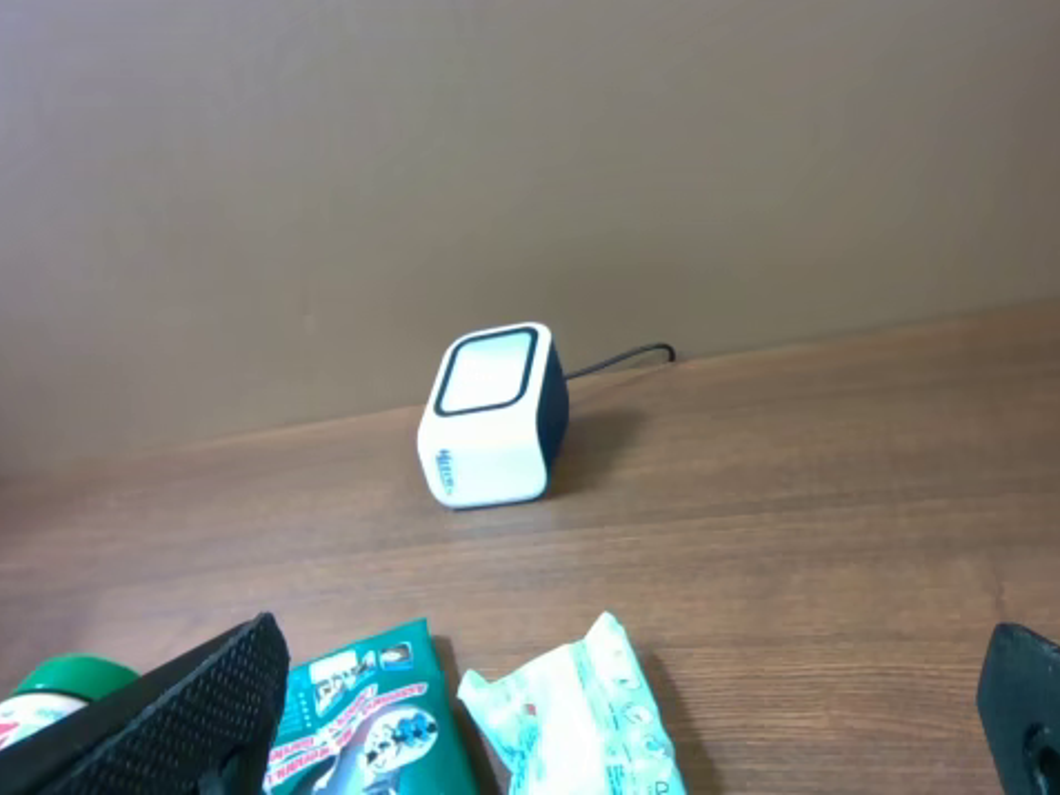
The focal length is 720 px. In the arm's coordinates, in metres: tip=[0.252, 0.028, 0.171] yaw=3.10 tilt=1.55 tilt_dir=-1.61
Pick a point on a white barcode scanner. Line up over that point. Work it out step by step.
White barcode scanner: at (498, 405)
Where the gripper would land: below the image
Gap right in the image ≈ -0.127 m
Gap up in the image ≈ 0.370 m
Image right, in the arm's axes = (cos(yaw), sin(yaw)) = (cos(3.10), sin(3.10)) = (-0.999, 0.042)
Image up, in the arm's axes = (-sin(yaw), cos(yaw)) = (-0.042, -0.999)
Move = gap right × image right + gap up × image up = -0.127 × (-0.999, 0.042) + 0.370 × (-0.042, -0.999) = (0.111, -0.375) m
Target = tip + move = (0.252, 0.028) + (0.111, -0.375) = (0.363, -0.347) m
Length of the move = √(0.111² + (-0.375)²) = 0.391 m
Lined up already (within 0.02 m)? 0.391 ≥ 0.02, so no
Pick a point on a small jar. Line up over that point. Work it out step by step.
Small jar: at (74, 680)
Where the gripper would land: below the image
Gap right in the image ≈ -0.306 m
Gap up in the image ≈ 0.173 m
Image right, in the arm's axes = (cos(yaw), sin(yaw)) = (cos(3.10), sin(3.10)) = (-0.999, 0.042)
Image up, in the arm's axes = (-sin(yaw), cos(yaw)) = (-0.042, -0.999)
Move = gap right × image right + gap up × image up = -0.306 × (-0.999, 0.042) + 0.173 × (-0.042, -0.999) = (0.298, -0.186) m
Target = tip + move = (0.252, 0.028) + (0.298, -0.186) = (0.550, -0.158) m
Length of the move = √(0.298² + (-0.186)²) = 0.351 m
Lined up already (within 0.02 m)? 0.351 ≥ 0.02, so no
